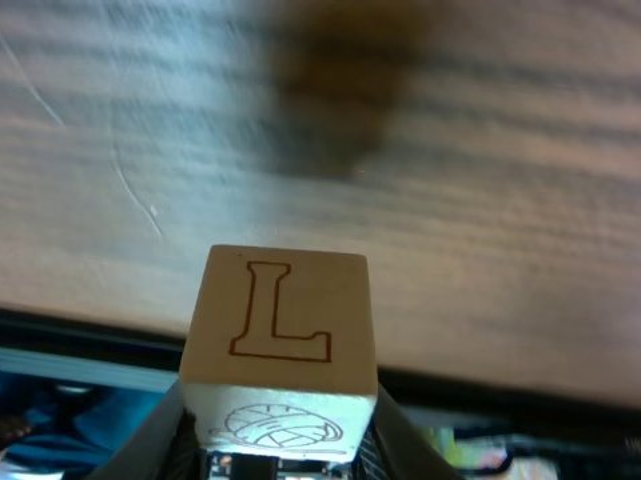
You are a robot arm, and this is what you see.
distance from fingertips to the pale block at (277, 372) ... 2.8 centimeters
